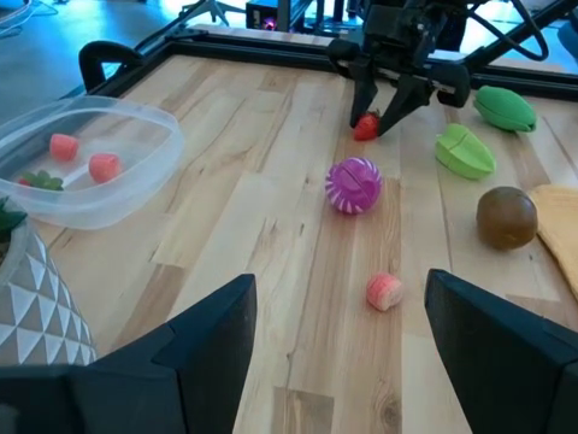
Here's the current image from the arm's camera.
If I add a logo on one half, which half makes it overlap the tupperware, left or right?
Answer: left
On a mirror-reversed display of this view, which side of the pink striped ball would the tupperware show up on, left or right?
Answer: right
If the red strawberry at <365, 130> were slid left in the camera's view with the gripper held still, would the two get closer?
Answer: yes
